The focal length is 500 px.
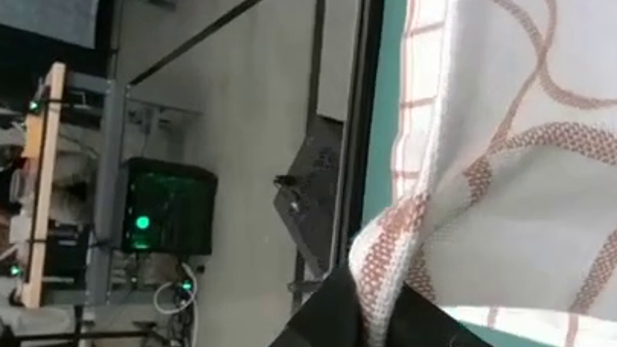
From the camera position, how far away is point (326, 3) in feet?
7.262

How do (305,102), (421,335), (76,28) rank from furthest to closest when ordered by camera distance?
(76,28) → (305,102) → (421,335)

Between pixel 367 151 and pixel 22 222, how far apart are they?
105.06 inches

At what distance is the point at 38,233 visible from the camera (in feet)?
8.171

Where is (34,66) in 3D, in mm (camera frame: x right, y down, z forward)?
(-2061, -803, 3763)

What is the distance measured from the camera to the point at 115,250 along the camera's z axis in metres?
2.672

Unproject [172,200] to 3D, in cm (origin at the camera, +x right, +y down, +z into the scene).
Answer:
(-75.3, 15.1, 274.6)

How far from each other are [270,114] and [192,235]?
0.853m

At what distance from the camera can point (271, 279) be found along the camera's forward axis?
2.318 meters

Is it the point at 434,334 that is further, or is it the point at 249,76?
the point at 249,76

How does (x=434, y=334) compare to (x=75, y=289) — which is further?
(x=75, y=289)

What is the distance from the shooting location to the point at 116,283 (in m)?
2.938

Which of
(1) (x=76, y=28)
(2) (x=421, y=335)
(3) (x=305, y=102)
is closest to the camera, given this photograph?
(2) (x=421, y=335)

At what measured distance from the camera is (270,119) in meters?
2.492

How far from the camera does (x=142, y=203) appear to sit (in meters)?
2.677

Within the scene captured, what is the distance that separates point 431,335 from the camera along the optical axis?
7.1cm

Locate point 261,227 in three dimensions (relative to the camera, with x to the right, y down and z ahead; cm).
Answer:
(-23.4, 27.1, 244.6)

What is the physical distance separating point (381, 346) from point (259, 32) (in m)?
2.722

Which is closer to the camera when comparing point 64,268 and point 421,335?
point 421,335

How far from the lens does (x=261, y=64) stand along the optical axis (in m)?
2.626

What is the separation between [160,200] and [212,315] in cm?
71.6

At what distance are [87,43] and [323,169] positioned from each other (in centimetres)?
358.4

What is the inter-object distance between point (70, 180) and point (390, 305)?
3.180m
